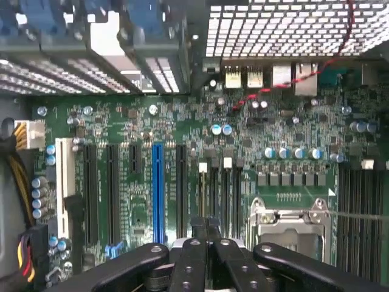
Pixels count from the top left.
how far away is the surface at (x=119, y=139) from the camera in this shot
Measure in cm. No need to be exact.

22

the green motherboard at (x=285, y=121) further than 10 centimetres from cam

Yes

Which is nearest the camera out of the surface at (x=94, y=31) and the silver processor socket at (x=291, y=214)?

surface at (x=94, y=31)

From where the camera is, is the surface at (x=182, y=31) the more distant one compared to the ram at (x=200, y=195)?

No

Please tell me the depth of the surface at (x=135, y=215) as seen from the camera. Measure in cm. No need to be exact.

22

